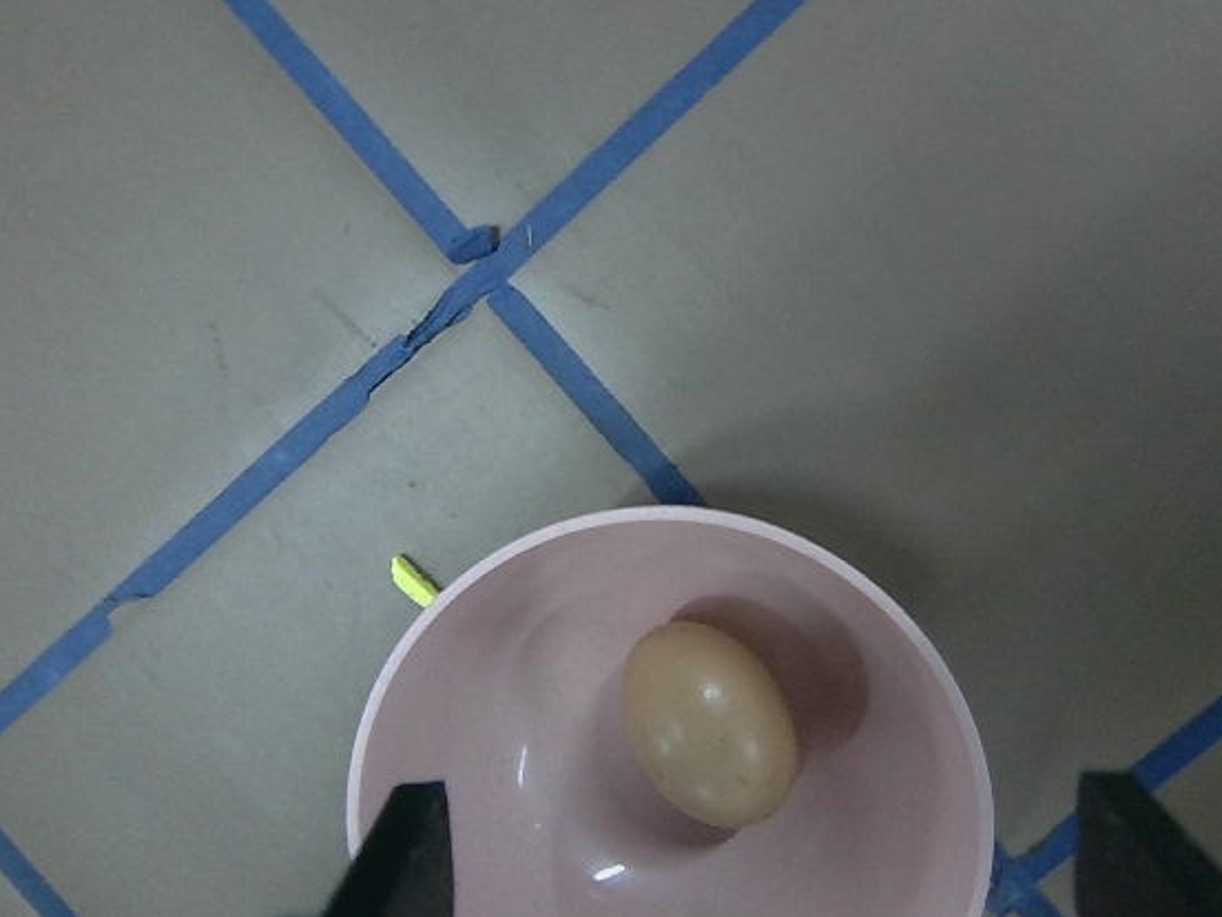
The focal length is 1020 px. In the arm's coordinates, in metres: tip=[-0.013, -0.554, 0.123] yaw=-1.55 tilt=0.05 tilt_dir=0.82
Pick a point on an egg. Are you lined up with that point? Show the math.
Egg: pixel (707, 723)
Going straight down, the gripper lands at: (739, 622)
Error right in the image: about -0.008 m
Error up in the image: about -0.021 m
Image right, in the arm's axes = (cos(yaw), sin(yaw)) = (cos(-1.55), sin(-1.55)) = (0.021, -1.000)
Image up, in the arm's axes = (-sin(yaw), cos(yaw)) = (1.000, 0.021)
Move = error right * image right + error up * image up = -0.008 * (0.021, -1.000) + (-0.021) * (1.000, 0.021) = (-0.021, 0.008) m
New position = tip + move = (-0.013, -0.554) + (-0.021, 0.008) = (-0.034, -0.546) m
Distance to move = sqrt((-0.021)^2 + 0.008^2) = 0.022 m
Lined up (within 0.02 m)? 0.022 >= 0.02, so no
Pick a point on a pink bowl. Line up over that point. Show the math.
Pink bowl: pixel (578, 871)
Going straight down, the gripper lands at: (739, 622)
Error right in the image: about -0.044 m
Error up in the image: about -0.071 m
Image right, in the arm's axes = (cos(yaw), sin(yaw)) = (cos(-1.55), sin(-1.55)) = (0.021, -1.000)
Image up, in the arm's axes = (-sin(yaw), cos(yaw)) = (1.000, 0.021)
Move = error right * image right + error up * image up = -0.044 * (0.021, -1.000) + (-0.071) * (1.000, 0.021) = (-0.072, 0.043) m
New position = tip + move = (-0.013, -0.554) + (-0.072, 0.043) = (-0.085, -0.511) m
Distance to move = sqrt((-0.072)^2 + 0.043^2) = 0.084 m
Lined up before the move (within 0.02 m)? 0.084 >= 0.02, so no
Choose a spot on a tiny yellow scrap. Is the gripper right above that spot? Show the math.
Tiny yellow scrap: pixel (408, 577)
Going straight down, the gripper lands at: (739, 622)
Error right in the image: about -0.093 m
Error up in the image: about 0.010 m
Image right, in the arm's axes = (cos(yaw), sin(yaw)) = (cos(-1.55), sin(-1.55)) = (0.021, -1.000)
Image up, in the arm's axes = (-sin(yaw), cos(yaw)) = (1.000, 0.021)
Move = error right * image right + error up * image up = -0.093 * (0.021, -1.000) + 0.010 * (1.000, 0.021) = (0.008, 0.093) m
New position = tip + move = (-0.013, -0.554) + (0.008, 0.093) = (-0.005, -0.461) m
Distance to move = sqrt(0.008^2 + 0.093^2) = 0.093 m
Lined up (within 0.02 m)? 0.093 >= 0.02, so no
